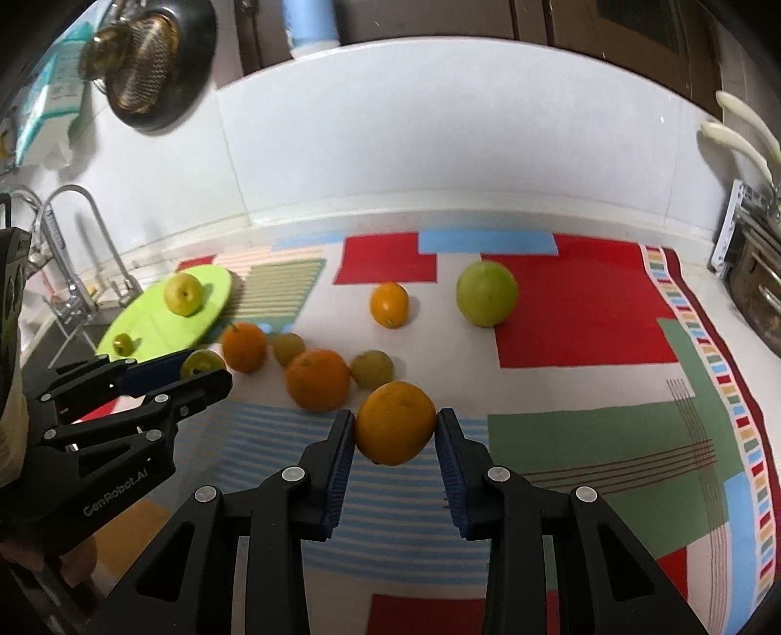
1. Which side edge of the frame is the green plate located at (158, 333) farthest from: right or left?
Right.
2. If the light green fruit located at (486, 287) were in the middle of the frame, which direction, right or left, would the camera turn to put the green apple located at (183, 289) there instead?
Left.
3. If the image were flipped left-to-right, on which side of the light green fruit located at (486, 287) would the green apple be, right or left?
Right.
